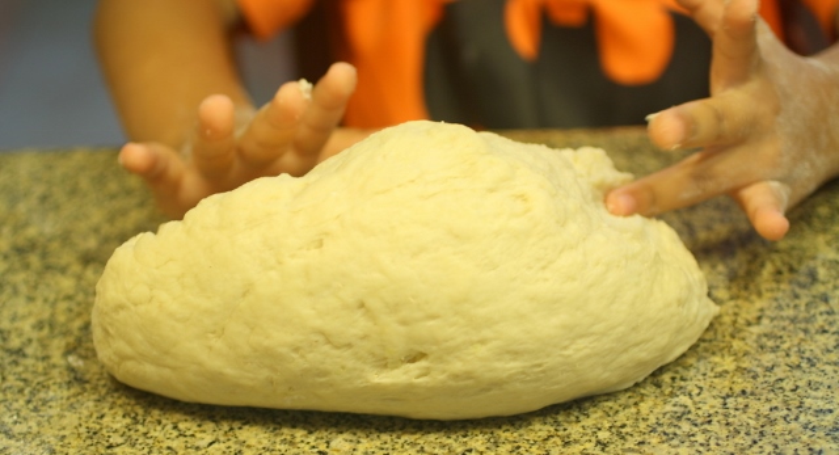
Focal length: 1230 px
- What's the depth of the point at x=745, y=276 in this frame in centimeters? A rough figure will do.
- 64 cm
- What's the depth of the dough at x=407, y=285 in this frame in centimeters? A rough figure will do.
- 52 cm
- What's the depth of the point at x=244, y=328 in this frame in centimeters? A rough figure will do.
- 53 cm
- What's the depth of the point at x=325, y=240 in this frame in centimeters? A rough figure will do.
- 53 cm
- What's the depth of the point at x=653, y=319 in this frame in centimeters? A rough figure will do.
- 55 cm
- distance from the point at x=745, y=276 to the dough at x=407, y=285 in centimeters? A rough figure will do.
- 21 cm
